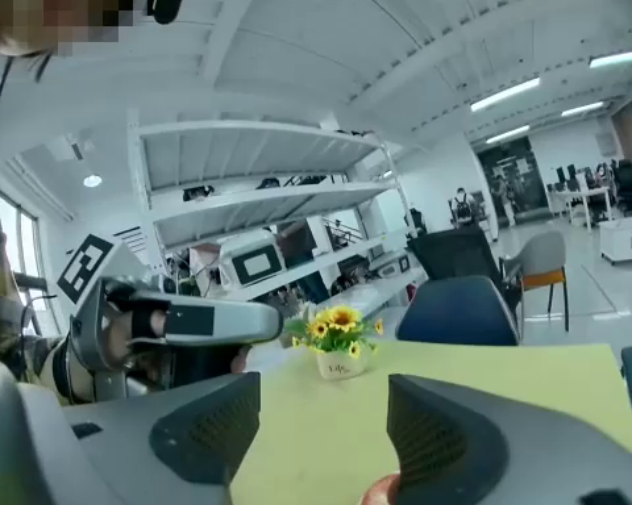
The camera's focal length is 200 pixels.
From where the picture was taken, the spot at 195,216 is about 84.6 centimetres away.
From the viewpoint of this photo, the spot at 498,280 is 78.7 centimetres away.
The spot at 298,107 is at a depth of 202.8 centimetres.
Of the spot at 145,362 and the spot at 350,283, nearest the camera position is the spot at 145,362.
